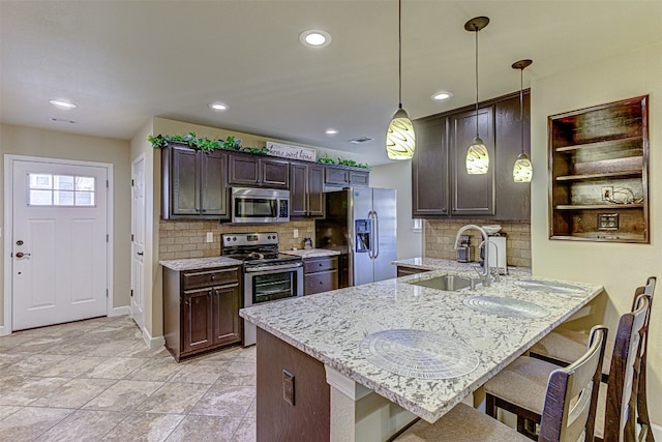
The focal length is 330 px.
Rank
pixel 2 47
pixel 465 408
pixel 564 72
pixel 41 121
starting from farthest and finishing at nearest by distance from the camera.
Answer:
pixel 41 121, pixel 564 72, pixel 2 47, pixel 465 408

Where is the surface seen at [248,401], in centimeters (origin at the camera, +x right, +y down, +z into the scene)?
(-64, 140, 255)

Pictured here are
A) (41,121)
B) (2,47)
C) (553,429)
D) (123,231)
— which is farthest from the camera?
(123,231)

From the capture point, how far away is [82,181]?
4414mm

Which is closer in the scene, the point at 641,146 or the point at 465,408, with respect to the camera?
the point at 465,408

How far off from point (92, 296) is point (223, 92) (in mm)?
3584

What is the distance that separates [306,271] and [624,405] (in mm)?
3177

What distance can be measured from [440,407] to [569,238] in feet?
7.53

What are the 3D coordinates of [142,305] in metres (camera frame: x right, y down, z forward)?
(-2.28, 1.03, 3.98)

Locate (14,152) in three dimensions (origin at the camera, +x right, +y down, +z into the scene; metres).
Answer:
(-3.80, -0.82, 3.96)

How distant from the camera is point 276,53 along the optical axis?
2.21 m

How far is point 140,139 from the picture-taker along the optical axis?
4.12 metres

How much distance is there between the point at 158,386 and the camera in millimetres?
2762

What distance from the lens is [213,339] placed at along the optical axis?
3.36 metres

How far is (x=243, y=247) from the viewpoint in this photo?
13.8 feet

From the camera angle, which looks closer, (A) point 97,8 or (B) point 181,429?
(A) point 97,8

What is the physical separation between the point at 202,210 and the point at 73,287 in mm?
2347

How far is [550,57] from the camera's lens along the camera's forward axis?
7.47 ft

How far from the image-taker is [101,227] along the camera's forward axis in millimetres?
4562

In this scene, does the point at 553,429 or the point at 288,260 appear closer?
the point at 553,429

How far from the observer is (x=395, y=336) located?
130 centimetres

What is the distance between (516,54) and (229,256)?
134 inches

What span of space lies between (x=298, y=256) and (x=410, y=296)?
7.52 ft
